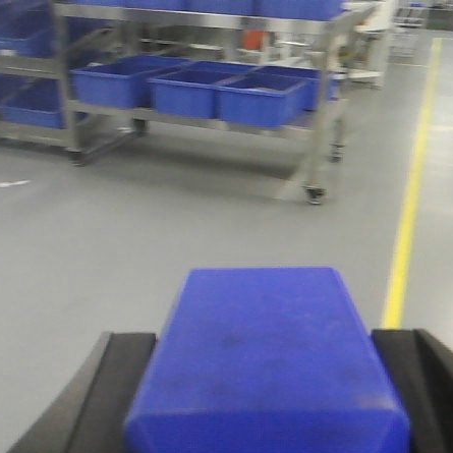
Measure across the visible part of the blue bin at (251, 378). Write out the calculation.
True span ~ 4.1 cm
Edge pixels: (143, 378), (388, 378)
Span in pixels = 388 - 143 = 245 px
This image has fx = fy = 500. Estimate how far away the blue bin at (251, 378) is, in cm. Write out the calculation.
Distance from the camera = focal length * true span / span in pixels = 500 * 4.1 / 245 = 8.4 cm
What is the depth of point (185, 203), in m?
2.492
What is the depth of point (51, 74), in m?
2.754
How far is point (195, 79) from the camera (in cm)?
287.7
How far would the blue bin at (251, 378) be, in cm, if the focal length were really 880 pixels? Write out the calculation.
Distance from the camera = focal length * true span / span in pixels = 880 * 4.1 / 245 = 14.7 cm
